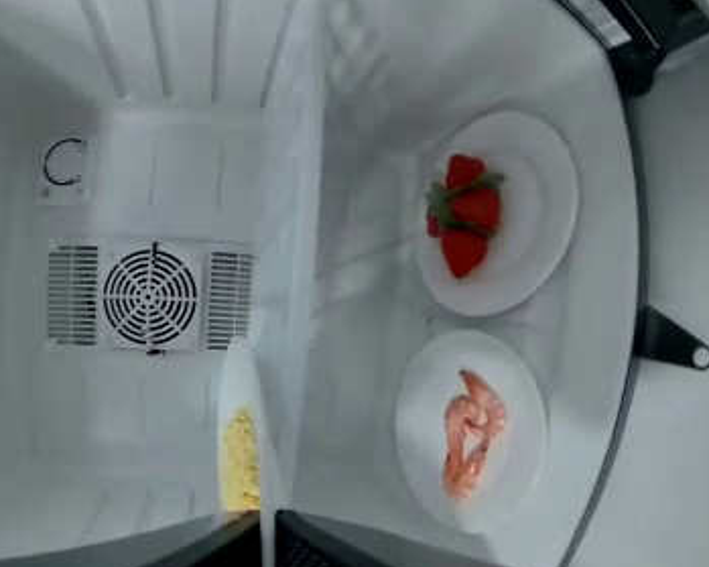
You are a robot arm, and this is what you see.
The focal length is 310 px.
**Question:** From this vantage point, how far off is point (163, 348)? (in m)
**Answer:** Roughly 0.222 m.

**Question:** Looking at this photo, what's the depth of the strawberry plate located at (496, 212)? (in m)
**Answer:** Roughly 0.224 m.

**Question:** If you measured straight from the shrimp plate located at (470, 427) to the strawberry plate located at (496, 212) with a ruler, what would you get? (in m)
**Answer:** Roughly 0.156 m.

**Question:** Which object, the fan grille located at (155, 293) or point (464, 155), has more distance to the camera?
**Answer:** Point (464, 155).

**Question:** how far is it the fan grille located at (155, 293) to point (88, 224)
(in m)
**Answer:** Roughly 0.089 m.

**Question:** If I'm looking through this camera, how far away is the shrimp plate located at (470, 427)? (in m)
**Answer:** Roughly 0.215 m.

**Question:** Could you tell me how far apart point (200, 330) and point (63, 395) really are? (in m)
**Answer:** Roughly 0.144 m.

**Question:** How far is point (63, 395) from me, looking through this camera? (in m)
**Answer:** Roughly 0.180 m.

